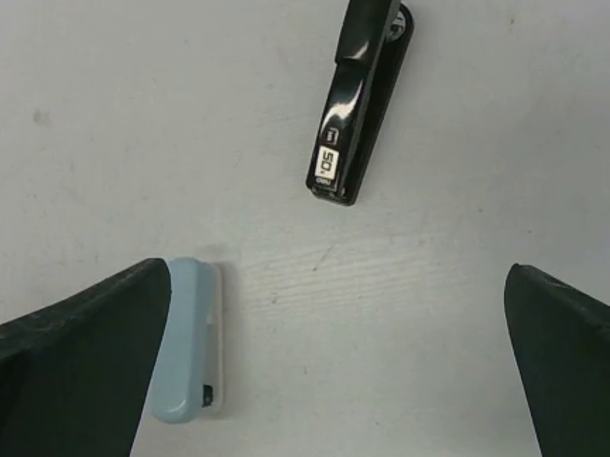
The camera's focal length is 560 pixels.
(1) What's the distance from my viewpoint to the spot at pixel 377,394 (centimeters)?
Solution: about 36.4 centimeters
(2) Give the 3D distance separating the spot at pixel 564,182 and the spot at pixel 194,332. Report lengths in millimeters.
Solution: about 256 millimeters
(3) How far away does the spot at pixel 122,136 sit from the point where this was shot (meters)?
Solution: about 0.448 meters
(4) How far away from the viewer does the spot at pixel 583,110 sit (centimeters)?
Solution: about 34.9 centimeters
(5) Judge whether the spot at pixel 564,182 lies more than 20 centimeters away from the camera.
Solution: yes
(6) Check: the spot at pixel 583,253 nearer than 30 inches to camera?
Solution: yes
